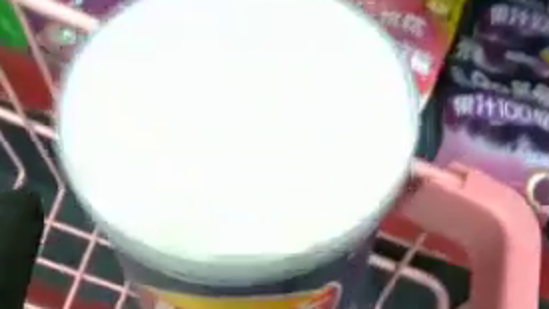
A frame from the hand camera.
The surface at [280, 192] appears at a camera distance of 12 centimeters.
The surface at [292, 192] appears at a camera distance of 12 centimeters.
The surface at [284, 264] appears at a camera distance of 11 centimeters.
The surface at [64, 52] appears at a camera distance of 47 centimeters.
The surface at [136, 114] appears at a camera distance of 12 centimeters.
The surface at [520, 152] appears at a camera distance of 49 centimeters.
The picture puts the surface at [374, 48] at a depth of 13 centimeters.
